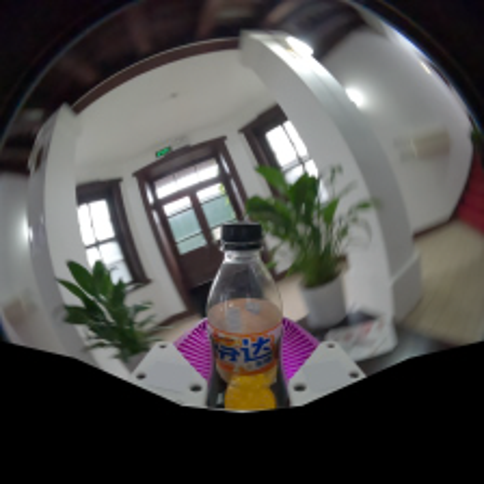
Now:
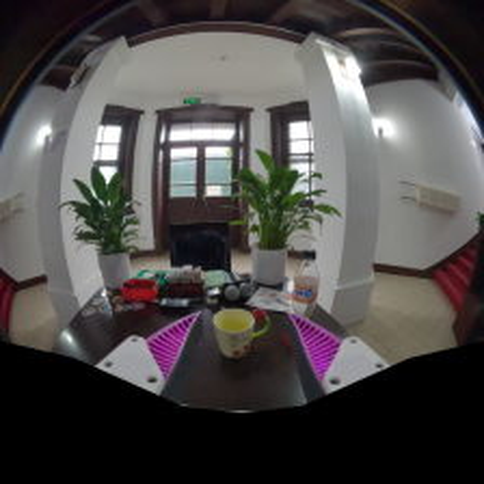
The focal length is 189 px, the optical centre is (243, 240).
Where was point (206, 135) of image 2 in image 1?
[191, 179]
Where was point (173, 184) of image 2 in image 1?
[180, 240]
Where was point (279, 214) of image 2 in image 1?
[316, 234]
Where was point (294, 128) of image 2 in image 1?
[272, 139]
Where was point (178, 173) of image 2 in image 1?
[180, 228]
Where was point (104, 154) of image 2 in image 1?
[99, 233]
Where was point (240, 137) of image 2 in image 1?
[226, 168]
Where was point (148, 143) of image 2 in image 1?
[138, 208]
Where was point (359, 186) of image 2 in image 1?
[371, 164]
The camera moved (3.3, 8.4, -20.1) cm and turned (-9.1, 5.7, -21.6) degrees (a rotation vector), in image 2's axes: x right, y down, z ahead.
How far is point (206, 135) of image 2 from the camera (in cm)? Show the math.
In image 1: (191, 179)
Lens distortion: too large to triangulate
Depth ≈ 356.8 cm
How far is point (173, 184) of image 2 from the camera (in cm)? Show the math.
In image 1: (180, 240)
Lens distortion: too large to triangulate
Depth ≈ 373.6 cm
